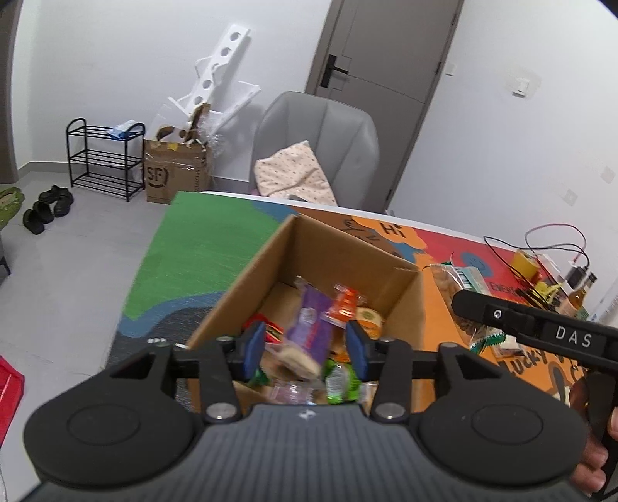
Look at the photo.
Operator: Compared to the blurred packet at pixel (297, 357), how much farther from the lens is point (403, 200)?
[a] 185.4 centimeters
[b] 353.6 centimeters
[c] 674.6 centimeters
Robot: [a]
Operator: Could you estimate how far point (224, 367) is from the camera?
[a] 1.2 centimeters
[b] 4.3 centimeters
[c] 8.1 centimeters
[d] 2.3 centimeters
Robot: [c]
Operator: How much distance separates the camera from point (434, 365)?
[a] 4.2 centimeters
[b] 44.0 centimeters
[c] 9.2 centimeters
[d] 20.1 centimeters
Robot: [c]
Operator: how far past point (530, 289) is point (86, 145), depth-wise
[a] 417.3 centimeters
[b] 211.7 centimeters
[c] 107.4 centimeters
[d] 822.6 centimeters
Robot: [c]
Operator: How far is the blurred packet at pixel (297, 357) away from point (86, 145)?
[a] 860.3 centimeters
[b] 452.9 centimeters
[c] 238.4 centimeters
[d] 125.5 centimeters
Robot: [c]
